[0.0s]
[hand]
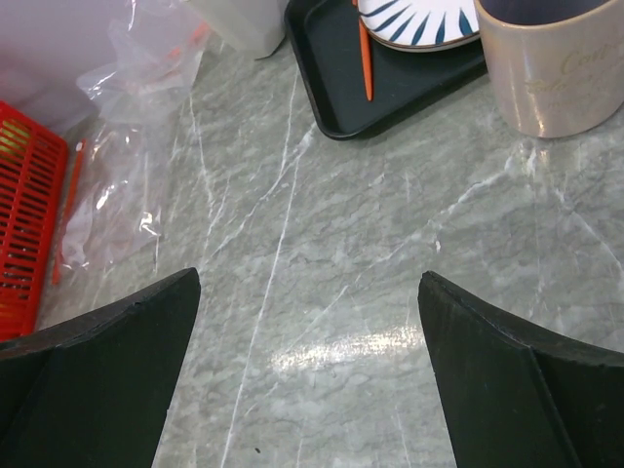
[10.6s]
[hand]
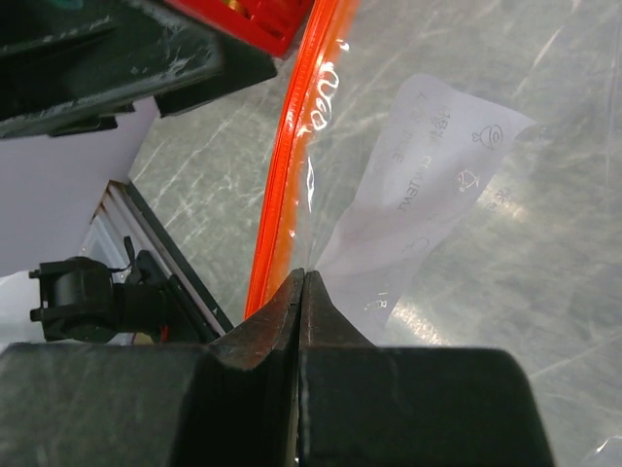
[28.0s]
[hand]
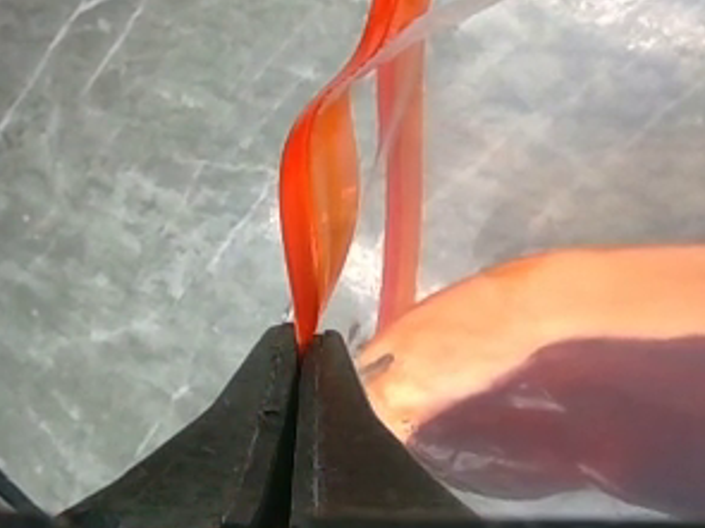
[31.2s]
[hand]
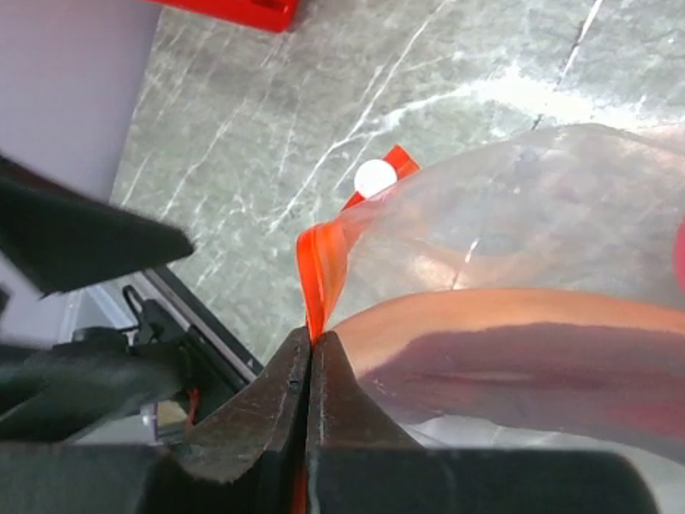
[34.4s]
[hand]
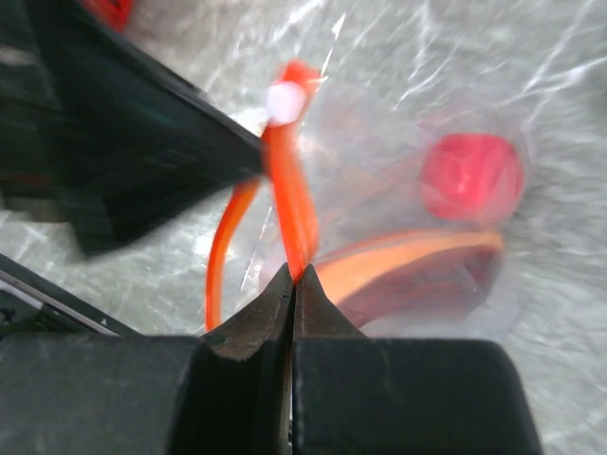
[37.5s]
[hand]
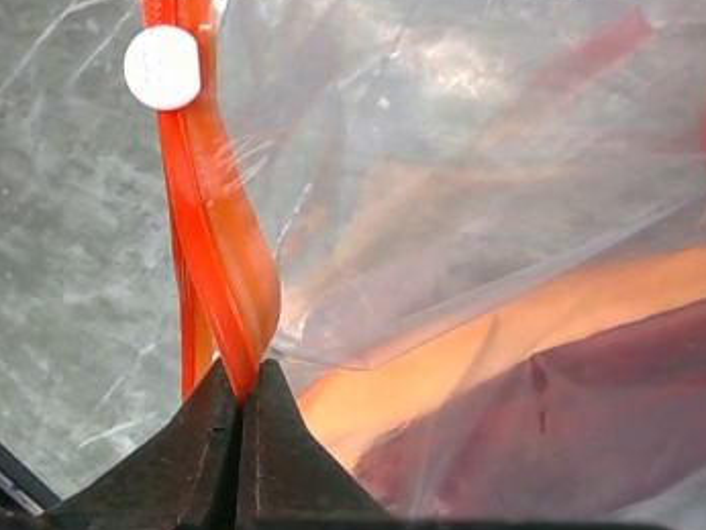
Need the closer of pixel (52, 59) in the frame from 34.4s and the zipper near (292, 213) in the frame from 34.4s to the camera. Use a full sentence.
Of pixel (52, 59) in the frame from 34.4s and the zipper near (292, 213) in the frame from 34.4s, nearest the camera position is pixel (52, 59) in the frame from 34.4s.

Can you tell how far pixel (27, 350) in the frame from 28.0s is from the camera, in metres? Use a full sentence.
The camera sees pixel (27, 350) in the frame from 28.0s at a depth of 0.441 m.

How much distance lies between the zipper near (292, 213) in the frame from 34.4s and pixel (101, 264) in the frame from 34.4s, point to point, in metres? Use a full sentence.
From the zipper near (292, 213) in the frame from 34.4s to pixel (101, 264) in the frame from 34.4s it is 0.433 m.

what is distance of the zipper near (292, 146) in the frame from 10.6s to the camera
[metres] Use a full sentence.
Seen from the camera, the zipper near (292, 146) in the frame from 10.6s lies at a depth of 0.140 m.

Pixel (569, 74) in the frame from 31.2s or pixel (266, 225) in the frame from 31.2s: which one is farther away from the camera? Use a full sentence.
Of pixel (569, 74) in the frame from 31.2s and pixel (266, 225) in the frame from 31.2s, the one with the larger depth is pixel (266, 225) in the frame from 31.2s.

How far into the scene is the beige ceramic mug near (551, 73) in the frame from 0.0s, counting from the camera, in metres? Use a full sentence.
The depth at the beige ceramic mug near (551, 73) in the frame from 0.0s is 0.217 m.

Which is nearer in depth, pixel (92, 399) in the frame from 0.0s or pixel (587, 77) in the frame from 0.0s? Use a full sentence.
Of pixel (92, 399) in the frame from 0.0s and pixel (587, 77) in the frame from 0.0s, the one in front from the camera's view is pixel (92, 399) in the frame from 0.0s.

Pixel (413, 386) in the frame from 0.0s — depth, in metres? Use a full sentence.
The z-distance from the camera to pixel (413, 386) in the frame from 0.0s is 0.279 m.

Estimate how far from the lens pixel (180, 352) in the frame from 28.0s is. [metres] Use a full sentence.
The camera sees pixel (180, 352) in the frame from 28.0s at a depth of 0.393 m.

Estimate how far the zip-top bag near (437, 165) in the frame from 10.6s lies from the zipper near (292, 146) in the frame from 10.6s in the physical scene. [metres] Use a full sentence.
The distance from the zipper near (292, 146) in the frame from 10.6s to the zip-top bag near (437, 165) in the frame from 10.6s is 0.210 m.

